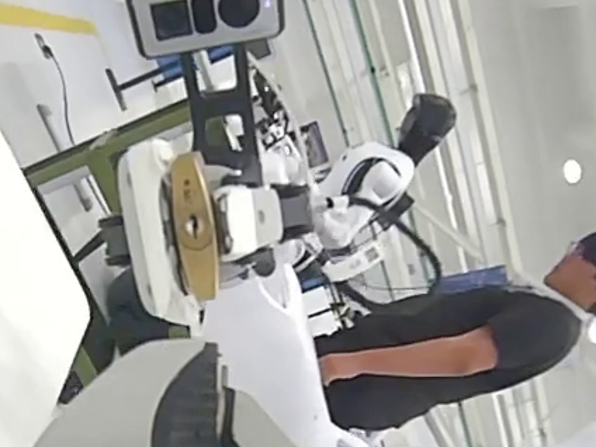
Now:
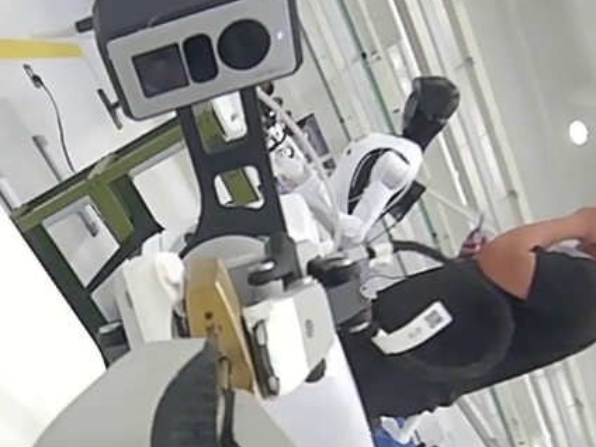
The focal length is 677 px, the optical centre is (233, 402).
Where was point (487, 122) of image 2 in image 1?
[484, 151]
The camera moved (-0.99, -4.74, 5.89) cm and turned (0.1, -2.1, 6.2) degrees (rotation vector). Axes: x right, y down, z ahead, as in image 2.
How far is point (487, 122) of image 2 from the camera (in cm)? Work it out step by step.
Match in image 1: (484, 151)
Lens distortion: small
Without the rotation = (484, 151) rotated by (-0.1, 2.1, -6.2) degrees = (483, 122)
Disparity in x = 483 - 487 = -4 px, too small to triangulate
Depth by eye ≈ 530.8 cm
